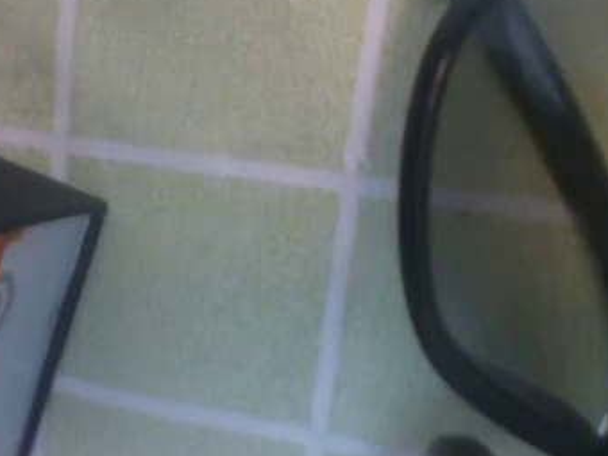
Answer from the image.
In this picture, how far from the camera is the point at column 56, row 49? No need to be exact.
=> 18 cm
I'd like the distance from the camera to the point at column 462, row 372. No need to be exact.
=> 16 cm
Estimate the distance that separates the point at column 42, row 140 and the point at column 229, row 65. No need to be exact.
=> 4 cm
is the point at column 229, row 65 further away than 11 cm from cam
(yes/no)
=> Yes
